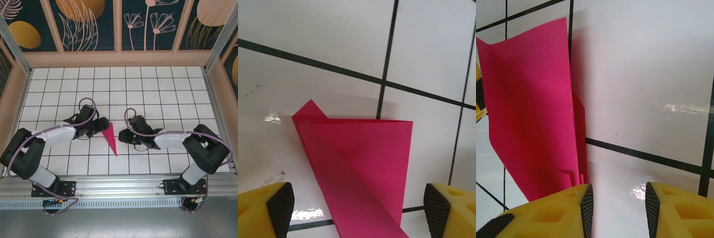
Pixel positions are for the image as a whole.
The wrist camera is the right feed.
How far in front of the tool tip does the paper plane at (531, 119) sit along the approach axis, ignoring sideways offset in mm? Digits only. 60
Sideways move to line up with the paper plane at (531, 119), please. [mm] Digits only. Positive means left. +63
In the wrist camera, up or down from the end effector centerline, how far is the paper plane at (531, 119) in mm? Digits only. Count down as positive. -10
